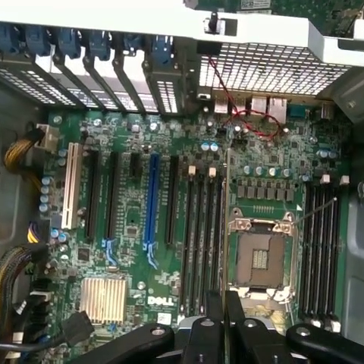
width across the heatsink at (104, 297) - 1.8 in
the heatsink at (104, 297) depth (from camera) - 11.8 in
